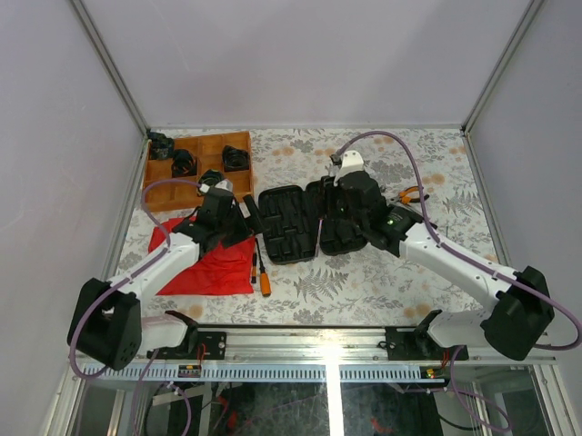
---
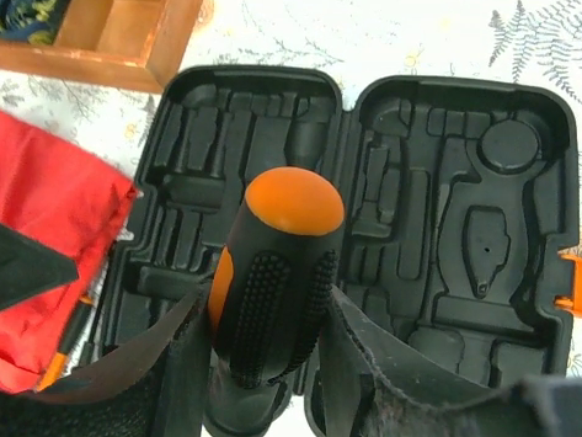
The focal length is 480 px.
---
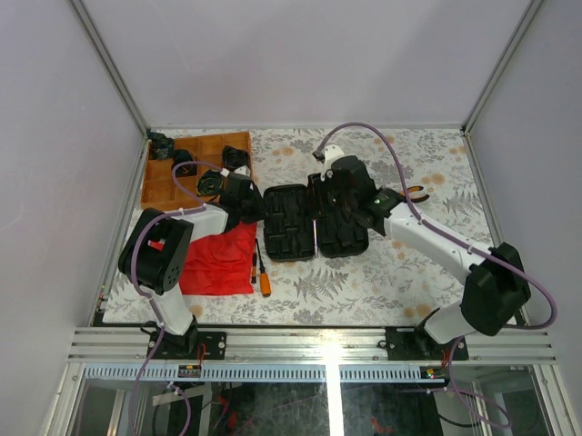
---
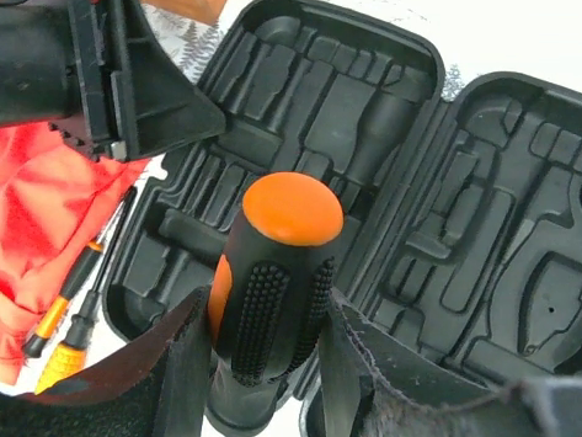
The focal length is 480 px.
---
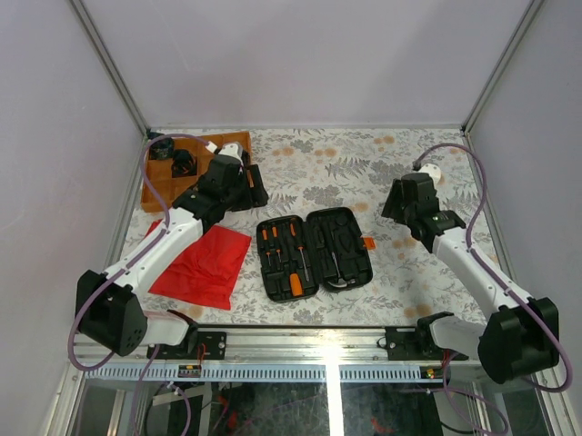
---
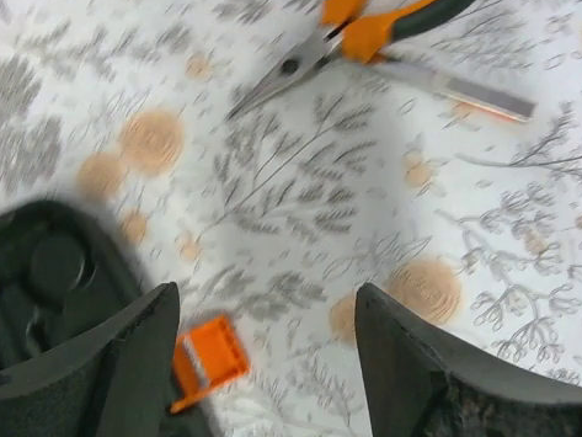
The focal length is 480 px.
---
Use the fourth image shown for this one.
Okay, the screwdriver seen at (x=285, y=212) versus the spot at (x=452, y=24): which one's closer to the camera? It looks like the screwdriver seen at (x=285, y=212) is nearer.
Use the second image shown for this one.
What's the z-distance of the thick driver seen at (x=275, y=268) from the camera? Close to 11.1 cm.
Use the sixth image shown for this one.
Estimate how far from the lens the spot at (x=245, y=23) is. Maybe 28.5 cm.
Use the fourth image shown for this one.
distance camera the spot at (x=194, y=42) Its depth is about 35.9 cm.
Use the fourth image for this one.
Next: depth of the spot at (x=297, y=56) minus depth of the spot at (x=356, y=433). The spot at (x=297, y=56) sits 24.1 cm further back.
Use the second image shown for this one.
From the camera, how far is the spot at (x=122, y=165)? Close to 40.4 cm.
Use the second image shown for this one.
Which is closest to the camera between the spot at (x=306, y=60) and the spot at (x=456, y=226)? The spot at (x=456, y=226), it seems.
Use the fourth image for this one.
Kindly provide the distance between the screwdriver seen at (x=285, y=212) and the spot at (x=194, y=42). I get 29.1 cm.
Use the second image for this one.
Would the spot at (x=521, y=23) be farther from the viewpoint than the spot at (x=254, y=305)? yep
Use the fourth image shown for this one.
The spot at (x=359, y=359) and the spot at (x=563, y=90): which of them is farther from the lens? That's the spot at (x=563, y=90).
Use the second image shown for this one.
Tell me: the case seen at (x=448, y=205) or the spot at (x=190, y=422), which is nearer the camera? It looks like the spot at (x=190, y=422) is nearer.
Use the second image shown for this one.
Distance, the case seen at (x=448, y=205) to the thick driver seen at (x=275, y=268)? About 25.3 cm apart.
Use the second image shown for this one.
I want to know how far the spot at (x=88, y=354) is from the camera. 35.5 cm, roughly.
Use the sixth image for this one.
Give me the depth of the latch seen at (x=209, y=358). Approximately 27.5 cm.
